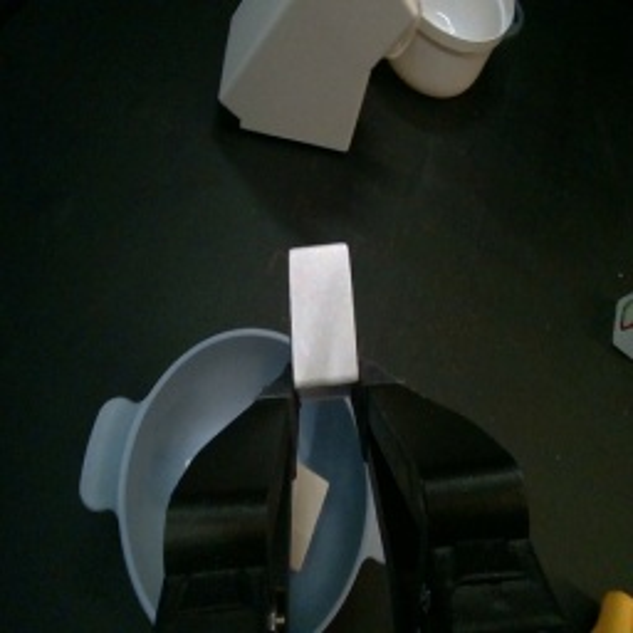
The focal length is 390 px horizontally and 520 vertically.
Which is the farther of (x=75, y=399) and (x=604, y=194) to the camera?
(x=604, y=194)

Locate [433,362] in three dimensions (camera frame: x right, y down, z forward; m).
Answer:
(0.085, 0.024, 0.285)

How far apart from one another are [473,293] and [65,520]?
30.0 centimetres

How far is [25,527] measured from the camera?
0.213 meters

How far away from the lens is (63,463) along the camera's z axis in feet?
0.739

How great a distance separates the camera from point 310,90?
0.926ft

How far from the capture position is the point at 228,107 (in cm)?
29.6

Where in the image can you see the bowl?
(174, 433)

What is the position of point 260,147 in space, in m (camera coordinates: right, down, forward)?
(-0.046, -0.104, 0.312)

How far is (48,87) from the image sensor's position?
293mm

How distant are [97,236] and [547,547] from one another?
13.75 inches

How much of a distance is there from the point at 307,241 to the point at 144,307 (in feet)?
0.396

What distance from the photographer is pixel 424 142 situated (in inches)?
13.57

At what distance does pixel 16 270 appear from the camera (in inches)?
9.88

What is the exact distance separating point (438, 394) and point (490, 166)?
177 millimetres

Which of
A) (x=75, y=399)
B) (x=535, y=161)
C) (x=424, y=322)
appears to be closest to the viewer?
(x=75, y=399)

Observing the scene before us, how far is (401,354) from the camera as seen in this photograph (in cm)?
28.2
